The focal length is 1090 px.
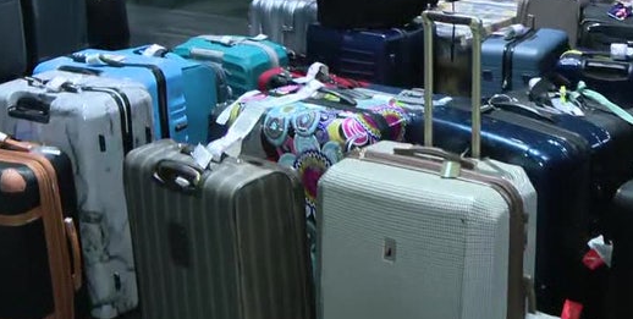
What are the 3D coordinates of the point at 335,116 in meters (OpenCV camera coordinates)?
(0.05, -0.11, 2.89)

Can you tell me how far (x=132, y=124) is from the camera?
10.5ft

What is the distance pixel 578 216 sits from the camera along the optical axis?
8.77 ft

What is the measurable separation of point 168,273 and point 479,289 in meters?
0.91

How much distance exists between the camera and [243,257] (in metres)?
2.66

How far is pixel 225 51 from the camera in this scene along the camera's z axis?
153 inches

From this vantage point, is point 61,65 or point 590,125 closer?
point 590,125

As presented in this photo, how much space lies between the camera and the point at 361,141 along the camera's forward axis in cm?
282

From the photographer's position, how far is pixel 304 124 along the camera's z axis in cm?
291

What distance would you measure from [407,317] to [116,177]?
3.78 feet

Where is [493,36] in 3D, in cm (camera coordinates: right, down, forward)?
(68, -47, 412)

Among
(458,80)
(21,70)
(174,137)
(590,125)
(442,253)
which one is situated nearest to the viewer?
(442,253)

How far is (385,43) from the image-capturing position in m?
4.12

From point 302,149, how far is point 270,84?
56 cm

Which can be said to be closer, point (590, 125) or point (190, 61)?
point (590, 125)

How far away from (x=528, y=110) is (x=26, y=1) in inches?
160

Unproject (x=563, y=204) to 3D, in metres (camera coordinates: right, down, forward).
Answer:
(0.60, 0.11, 2.61)

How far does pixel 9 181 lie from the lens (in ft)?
9.61

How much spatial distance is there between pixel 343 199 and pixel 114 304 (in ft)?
3.72

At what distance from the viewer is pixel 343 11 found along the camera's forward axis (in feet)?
13.9

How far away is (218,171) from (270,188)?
0.14 meters

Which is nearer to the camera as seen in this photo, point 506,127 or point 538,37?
point 506,127

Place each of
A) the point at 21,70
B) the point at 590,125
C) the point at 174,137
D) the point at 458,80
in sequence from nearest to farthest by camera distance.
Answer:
the point at 590,125 < the point at 174,137 < the point at 458,80 < the point at 21,70
